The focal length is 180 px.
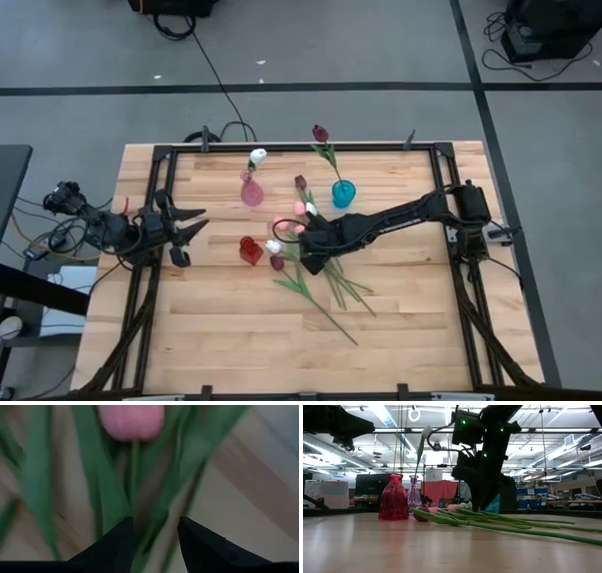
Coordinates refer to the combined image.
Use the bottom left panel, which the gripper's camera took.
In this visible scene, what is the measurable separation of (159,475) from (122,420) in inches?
1.83

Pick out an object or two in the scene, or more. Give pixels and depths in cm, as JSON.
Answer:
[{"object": "pink tulip", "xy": [129, 414], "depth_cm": 9.7}]

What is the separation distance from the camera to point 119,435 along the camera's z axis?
0.338 ft

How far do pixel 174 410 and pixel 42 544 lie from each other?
129 mm

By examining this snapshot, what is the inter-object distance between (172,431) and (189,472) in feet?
0.10

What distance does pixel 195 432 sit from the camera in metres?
0.13

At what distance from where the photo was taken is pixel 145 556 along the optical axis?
126 mm

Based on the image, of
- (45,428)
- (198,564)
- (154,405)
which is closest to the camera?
(198,564)

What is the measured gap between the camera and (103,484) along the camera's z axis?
0.12m

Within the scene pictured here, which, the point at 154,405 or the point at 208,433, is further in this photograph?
the point at 208,433

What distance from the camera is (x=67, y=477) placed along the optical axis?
126 millimetres

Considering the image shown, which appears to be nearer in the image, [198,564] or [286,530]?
[198,564]

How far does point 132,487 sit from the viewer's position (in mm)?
119

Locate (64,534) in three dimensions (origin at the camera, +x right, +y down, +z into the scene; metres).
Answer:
(-0.060, 0.032, 0.124)

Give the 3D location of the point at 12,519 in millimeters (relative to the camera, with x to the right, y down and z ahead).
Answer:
(-96, 21, 122)

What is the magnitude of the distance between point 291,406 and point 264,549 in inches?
4.23

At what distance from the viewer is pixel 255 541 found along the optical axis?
13.4cm

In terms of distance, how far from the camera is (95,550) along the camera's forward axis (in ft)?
0.20
